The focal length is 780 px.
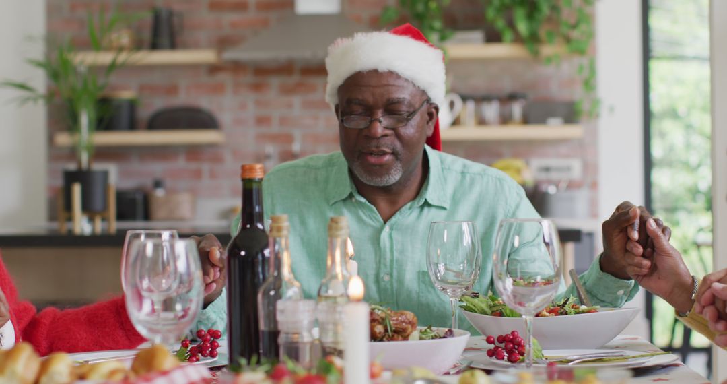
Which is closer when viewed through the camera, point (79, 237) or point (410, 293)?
point (410, 293)

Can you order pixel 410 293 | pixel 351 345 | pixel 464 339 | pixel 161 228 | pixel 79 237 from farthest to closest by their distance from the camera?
pixel 161 228 > pixel 79 237 > pixel 410 293 > pixel 464 339 > pixel 351 345

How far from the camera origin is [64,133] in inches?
165

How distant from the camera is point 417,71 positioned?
1.73 metres

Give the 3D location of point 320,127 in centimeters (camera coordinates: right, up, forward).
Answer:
(-24, 36, 435)

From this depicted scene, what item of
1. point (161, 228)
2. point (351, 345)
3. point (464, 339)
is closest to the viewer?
point (351, 345)

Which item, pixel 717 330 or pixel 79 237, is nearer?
pixel 717 330

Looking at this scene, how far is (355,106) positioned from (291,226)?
298 mm

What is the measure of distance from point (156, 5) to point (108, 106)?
679 mm

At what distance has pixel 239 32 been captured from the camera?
438cm

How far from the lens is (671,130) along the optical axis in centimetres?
430

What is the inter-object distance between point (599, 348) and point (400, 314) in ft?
1.10

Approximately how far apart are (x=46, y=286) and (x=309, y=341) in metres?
2.60

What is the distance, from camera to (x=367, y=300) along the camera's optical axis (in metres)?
1.57

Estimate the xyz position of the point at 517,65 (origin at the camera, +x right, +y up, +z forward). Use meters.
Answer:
(0.84, 0.69, 4.27)

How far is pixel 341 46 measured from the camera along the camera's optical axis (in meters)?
1.79

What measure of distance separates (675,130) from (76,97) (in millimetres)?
3145

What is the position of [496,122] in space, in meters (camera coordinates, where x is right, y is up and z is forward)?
(0.71, 0.37, 4.13)

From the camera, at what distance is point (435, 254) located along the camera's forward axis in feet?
3.51

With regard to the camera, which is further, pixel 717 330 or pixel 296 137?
pixel 296 137

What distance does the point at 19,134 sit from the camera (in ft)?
13.6

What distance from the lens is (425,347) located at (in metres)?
0.90

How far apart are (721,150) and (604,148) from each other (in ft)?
4.46
